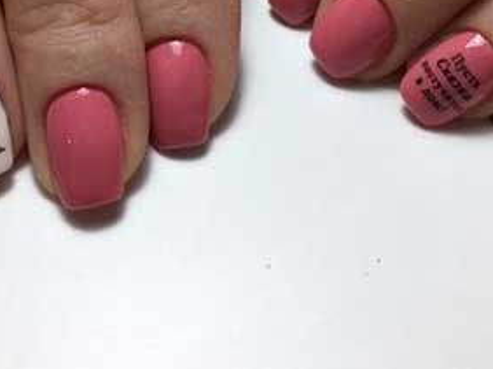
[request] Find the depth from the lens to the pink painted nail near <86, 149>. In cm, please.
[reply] The depth is 18.0 cm.
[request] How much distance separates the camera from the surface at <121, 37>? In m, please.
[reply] 0.182 m, roughly.
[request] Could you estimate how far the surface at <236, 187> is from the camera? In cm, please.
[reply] The camera is 18.4 cm from the surface at <236, 187>.
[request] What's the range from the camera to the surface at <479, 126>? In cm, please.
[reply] Maybe 19.4 cm.
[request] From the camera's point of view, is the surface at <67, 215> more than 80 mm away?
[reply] yes
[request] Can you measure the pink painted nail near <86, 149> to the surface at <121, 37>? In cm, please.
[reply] They're about 1.4 cm apart.
